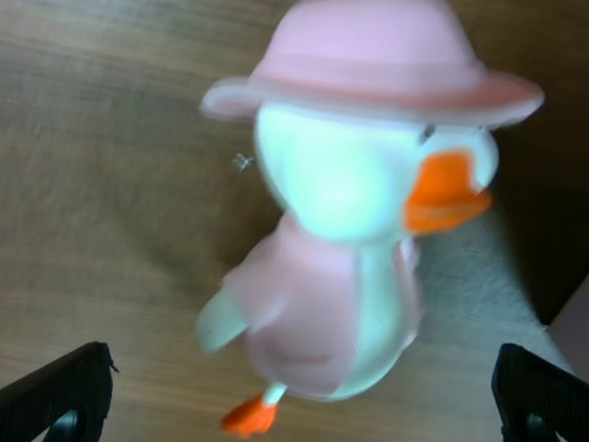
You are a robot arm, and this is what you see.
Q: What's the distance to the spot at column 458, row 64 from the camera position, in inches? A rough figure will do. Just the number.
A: 3
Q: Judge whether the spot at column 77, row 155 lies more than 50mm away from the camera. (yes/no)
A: Yes
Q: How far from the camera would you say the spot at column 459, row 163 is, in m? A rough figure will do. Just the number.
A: 0.07
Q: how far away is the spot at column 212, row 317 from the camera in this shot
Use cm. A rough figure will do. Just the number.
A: 10
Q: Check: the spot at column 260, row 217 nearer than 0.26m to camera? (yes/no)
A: Yes
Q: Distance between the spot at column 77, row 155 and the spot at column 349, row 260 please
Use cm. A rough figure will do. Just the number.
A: 9
